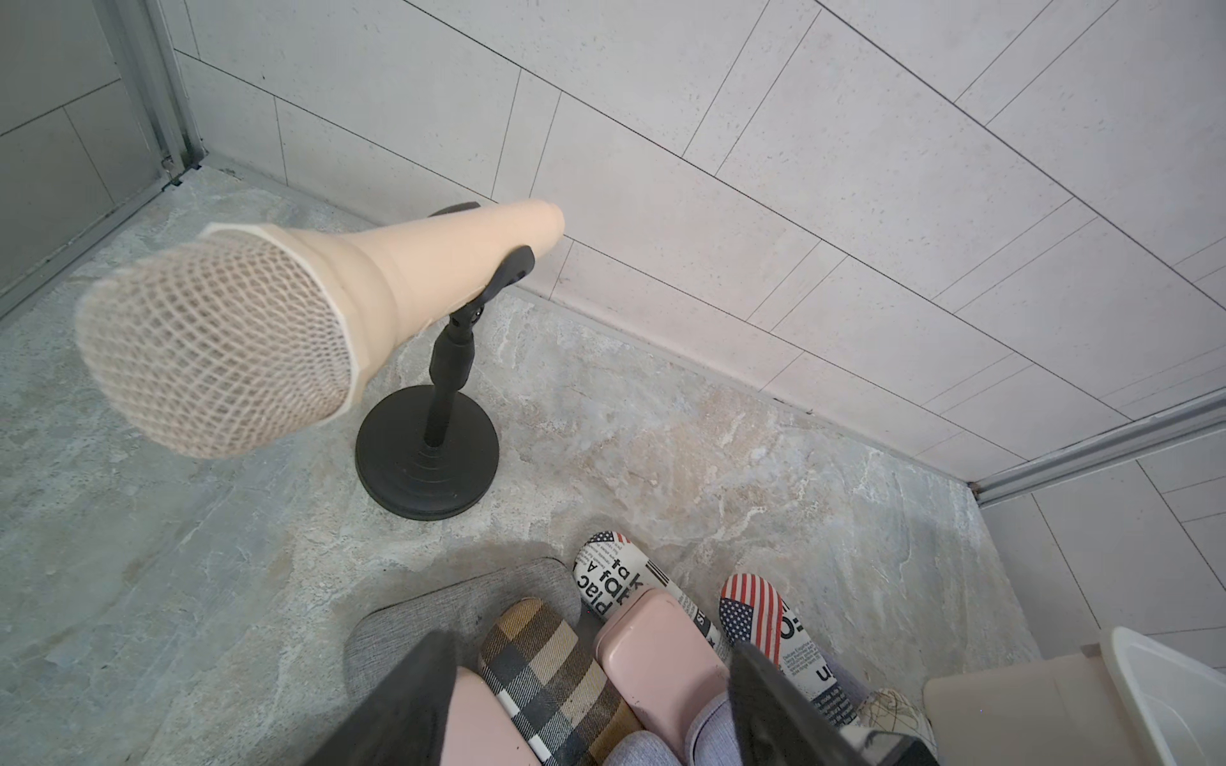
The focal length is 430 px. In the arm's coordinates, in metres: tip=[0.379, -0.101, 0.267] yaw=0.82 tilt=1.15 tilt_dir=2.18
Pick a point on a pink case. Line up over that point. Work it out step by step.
Pink case: at (656, 656)
Going straight down, the gripper lands at: (436, 705)
Offset right in the picture ≈ 0.135 m
Offset up in the picture ≈ 0.026 m
Picture right, in the arm's axes = (cos(yaw), sin(yaw)) = (cos(0.82), sin(0.82)) = (0.682, 0.731)
Picture up, in the arm's axes = (-sin(yaw), cos(yaw)) = (-0.731, 0.682)
Move = offset right · picture right + offset up · picture up = 0.135 · (0.682, 0.731) + 0.026 · (-0.731, 0.682) = (0.073, 0.116) m
New position = tip + move = (0.379, -0.101) + (0.073, 0.116) = (0.452, 0.015) m
Distance to move = √(0.073² + 0.116²) = 0.137 m
Lined up before the move (within 0.02 m)? 0.137 ≥ 0.02, so no
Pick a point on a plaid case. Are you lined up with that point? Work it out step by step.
Plaid case: at (551, 664)
Going straight down, the gripper lands at: (436, 705)
Offset right in the picture ≈ 0.059 m
Offset up in the picture ≈ 0.019 m
Picture right, in the arm's axes = (cos(yaw), sin(yaw)) = (cos(0.82), sin(0.82)) = (0.682, 0.731)
Picture up, in the arm's axes = (-sin(yaw), cos(yaw)) = (-0.731, 0.682)
Move = offset right · picture right + offset up · picture up = 0.059 · (0.682, 0.731) + 0.019 · (-0.731, 0.682) = (0.026, 0.056) m
New position = tip + move = (0.379, -0.101) + (0.026, 0.056) = (0.405, -0.045) m
Distance to move = √(0.026² + 0.056²) = 0.062 m
Lined up (within 0.02 m)? 0.062 ≥ 0.02, so no
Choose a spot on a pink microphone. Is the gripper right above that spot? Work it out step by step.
Pink microphone: at (219, 345)
Going straight down, the gripper lands at: (436, 705)
Offset right in the picture ≈ -0.087 m
Offset up in the picture ≈ 0.045 m
Picture right, in the arm's axes = (cos(yaw), sin(yaw)) = (cos(0.82), sin(0.82)) = (0.682, 0.731)
Picture up, in the arm's axes = (-sin(yaw), cos(yaw)) = (-0.731, 0.682)
Move = offset right · picture right + offset up · picture up = -0.087 · (0.682, 0.731) + 0.045 · (-0.731, 0.682) = (-0.092, -0.033) m
New position = tip + move = (0.379, -0.101) + (-0.092, -0.033) = (0.287, -0.134) m
Distance to move = √((-0.092)² + (-0.033)²) = 0.098 m
Lined up (within 0.02 m)? 0.098 ≥ 0.02, so no
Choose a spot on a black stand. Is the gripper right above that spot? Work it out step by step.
Black stand: at (428, 450)
Going straight down, the gripper lands at: (436, 705)
Offset right in the picture ≈ -0.043 m
Offset up in the picture ≈ 0.159 m
Picture right, in the arm's axes = (cos(yaw), sin(yaw)) = (cos(0.82), sin(0.82)) = (0.682, 0.731)
Picture up, in the arm's axes = (-sin(yaw), cos(yaw)) = (-0.731, 0.682)
Move = offset right · picture right + offset up · picture up = -0.043 · (0.682, 0.731) + 0.159 · (-0.731, 0.682) = (-0.146, 0.077) m
New position = tip + move = (0.379, -0.101) + (-0.146, 0.077) = (0.233, -0.024) m
Distance to move = √((-0.146)² + 0.077²) = 0.165 m
Lined up (within 0.02 m)? 0.165 ≥ 0.02, so no
